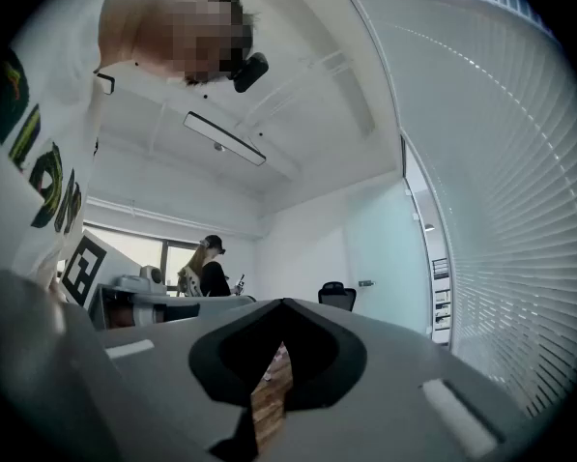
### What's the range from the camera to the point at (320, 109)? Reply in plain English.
The point at (320, 109) appears at a camera distance of 1.88 metres.

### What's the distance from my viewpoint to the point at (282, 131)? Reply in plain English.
From the viewpoint of this photo, the point at (282, 131) is 2.24 metres away.

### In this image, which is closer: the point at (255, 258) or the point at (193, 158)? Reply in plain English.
Between the point at (255, 258) and the point at (193, 158), the lens is nearest to the point at (193, 158).

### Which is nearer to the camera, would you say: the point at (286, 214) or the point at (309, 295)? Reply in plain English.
Between the point at (309, 295) and the point at (286, 214), the nearer to the camera turns out to be the point at (309, 295).

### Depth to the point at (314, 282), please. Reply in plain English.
In this image, the depth of the point at (314, 282) is roughly 2.33 metres.

